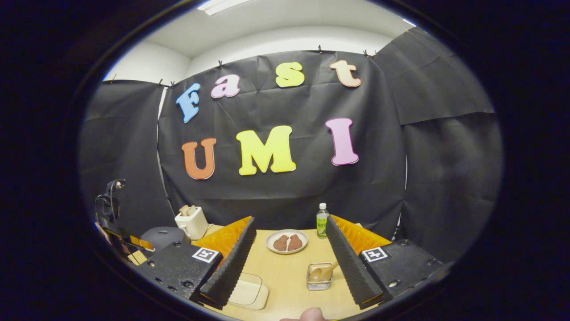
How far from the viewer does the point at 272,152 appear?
876 mm

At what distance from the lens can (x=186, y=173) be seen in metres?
0.866

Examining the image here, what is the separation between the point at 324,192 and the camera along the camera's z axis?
830 mm

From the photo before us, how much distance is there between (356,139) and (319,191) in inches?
17.07

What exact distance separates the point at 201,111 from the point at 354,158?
1.108m

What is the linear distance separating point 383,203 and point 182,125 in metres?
1.579

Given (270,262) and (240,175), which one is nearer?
(270,262)

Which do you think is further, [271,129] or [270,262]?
[271,129]

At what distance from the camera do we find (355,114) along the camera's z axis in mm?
805

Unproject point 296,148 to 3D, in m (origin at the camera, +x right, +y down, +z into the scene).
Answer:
(0.054, -0.100, 0.861)

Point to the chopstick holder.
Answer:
(319, 277)

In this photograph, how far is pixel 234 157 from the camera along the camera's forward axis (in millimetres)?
885

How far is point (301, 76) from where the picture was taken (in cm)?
84.7

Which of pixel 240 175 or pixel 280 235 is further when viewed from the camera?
pixel 240 175

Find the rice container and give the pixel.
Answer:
[246, 289]

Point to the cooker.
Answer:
(162, 235)

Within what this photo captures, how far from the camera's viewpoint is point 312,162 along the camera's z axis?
84.3 cm

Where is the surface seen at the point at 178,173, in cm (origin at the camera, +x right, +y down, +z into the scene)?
(-82.8, 8.6, 85.3)

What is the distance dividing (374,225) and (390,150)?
24.12 inches

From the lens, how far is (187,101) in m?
0.792
